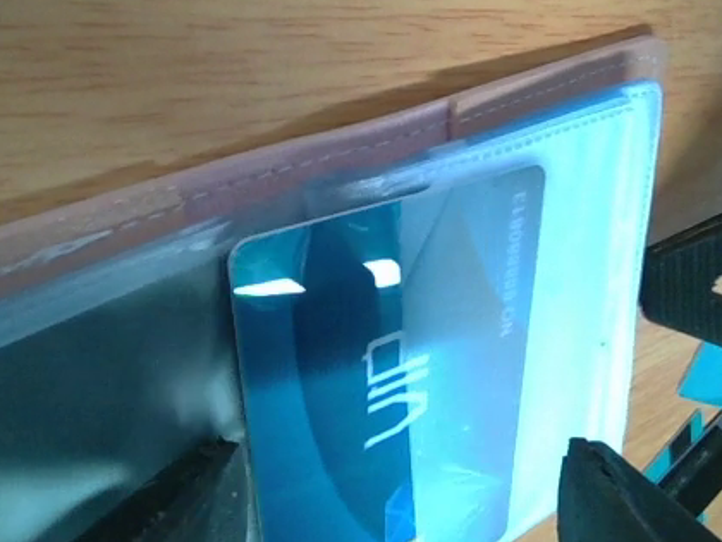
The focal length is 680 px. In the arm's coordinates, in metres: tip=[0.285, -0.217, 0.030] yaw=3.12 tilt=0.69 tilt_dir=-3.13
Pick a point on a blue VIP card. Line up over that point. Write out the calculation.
Blue VIP card: at (380, 315)
Going straight down, the gripper lands at: (337, 417)
Offset right in the image ≈ 0.009 m
Offset up in the image ≈ 0.016 m
Image right, in the arm's axes = (cos(yaw), sin(yaw)) = (cos(3.12), sin(3.12)) = (-1.000, 0.022)
Image up, in the arm's axes = (-sin(yaw), cos(yaw)) = (-0.022, -1.000)
Move = offset right · image right + offset up · image up = 0.009 · (-1.000, 0.022) + 0.016 · (-0.022, -1.000) = (-0.009, -0.016) m
New position = tip + move = (0.285, -0.217) + (-0.009, -0.016) = (0.276, -0.233) m
Distance to move = √((-0.009)² + (-0.016)²) = 0.018 m
Already lined up (within 0.02 m)? 0.018 < 0.02, so yes
